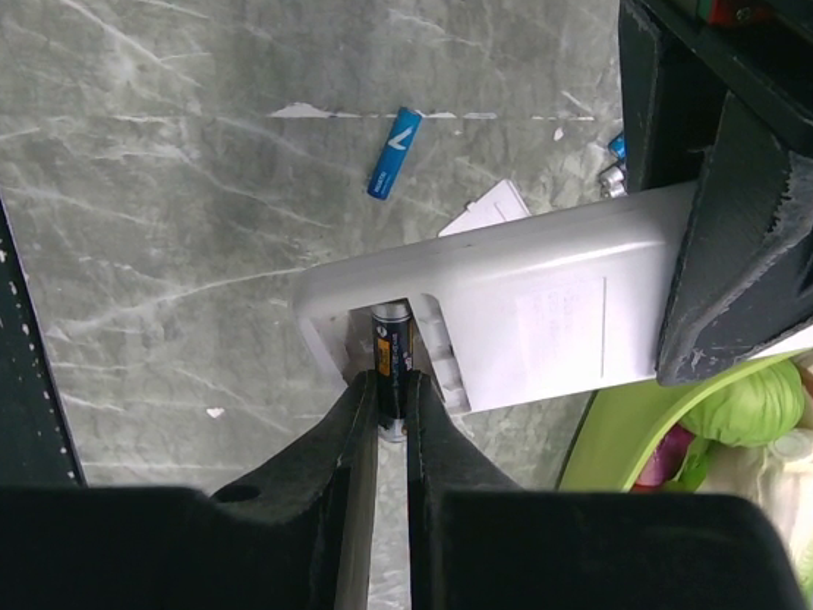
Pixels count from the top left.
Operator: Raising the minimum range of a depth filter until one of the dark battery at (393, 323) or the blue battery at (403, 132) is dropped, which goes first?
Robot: the dark battery
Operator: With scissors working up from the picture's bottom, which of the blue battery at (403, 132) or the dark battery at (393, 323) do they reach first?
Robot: the dark battery
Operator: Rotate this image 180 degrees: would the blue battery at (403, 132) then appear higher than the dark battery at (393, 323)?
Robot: no
